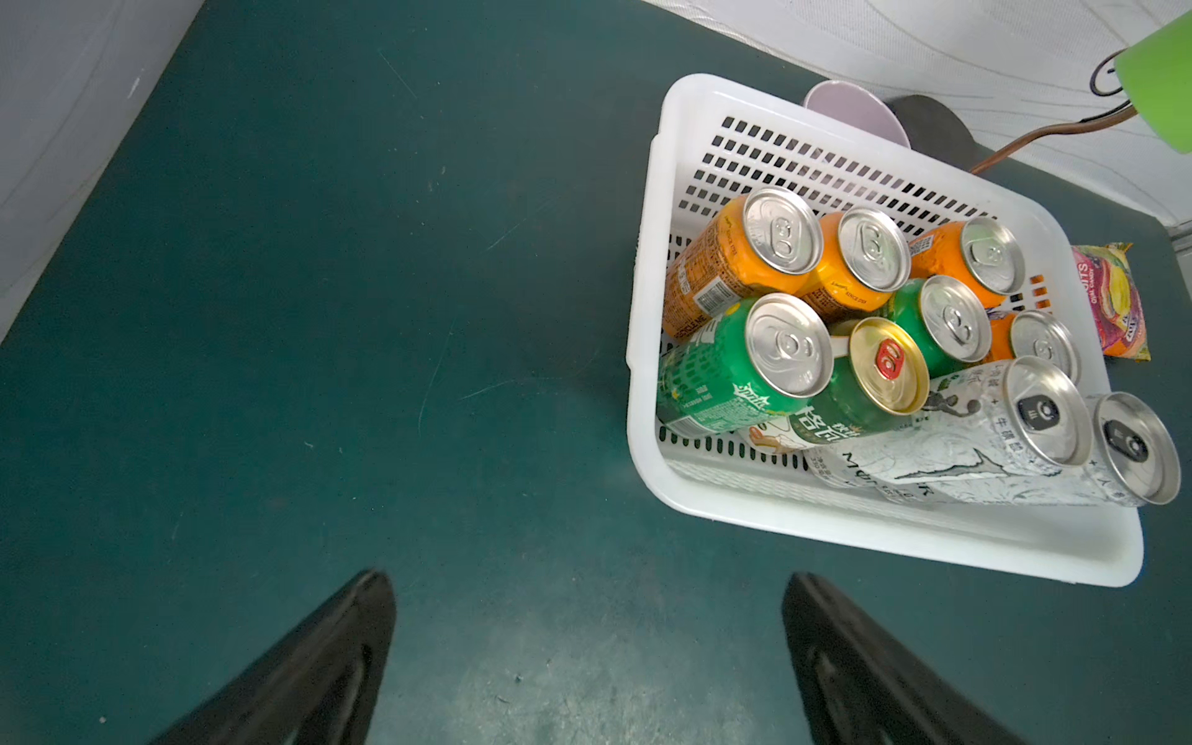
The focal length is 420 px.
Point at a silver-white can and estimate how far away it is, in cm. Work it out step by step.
Pixel: (1003, 420)
Edge pixels: (955, 373), (963, 480)
Size in the image = sqrt((963 - 955)^2 + (480 - 373)^2) = 107 px
Real size ≈ 5.6 cm
Distance = focal length * real size / size in the image = 420 * 5.6 / 107 = 22.0 cm
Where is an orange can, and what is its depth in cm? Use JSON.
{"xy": [975, 252], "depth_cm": 27.6}
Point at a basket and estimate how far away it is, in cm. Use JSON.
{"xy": [739, 141], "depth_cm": 30.5}
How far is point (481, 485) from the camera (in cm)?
27.5
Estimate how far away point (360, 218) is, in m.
0.302
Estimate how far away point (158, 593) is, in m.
0.221
